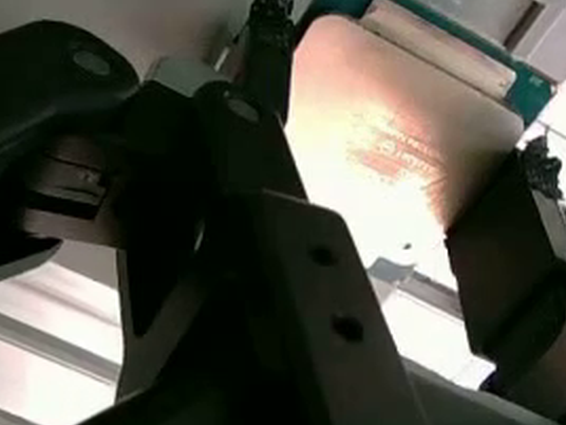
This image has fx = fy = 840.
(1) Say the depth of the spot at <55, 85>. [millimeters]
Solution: 100 millimeters
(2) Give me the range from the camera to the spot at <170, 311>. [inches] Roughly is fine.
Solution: 4 inches
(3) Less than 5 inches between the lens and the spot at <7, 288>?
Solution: no
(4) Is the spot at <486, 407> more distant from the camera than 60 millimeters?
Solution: yes
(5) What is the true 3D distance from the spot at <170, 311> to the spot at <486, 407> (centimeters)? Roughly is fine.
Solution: 4 centimeters
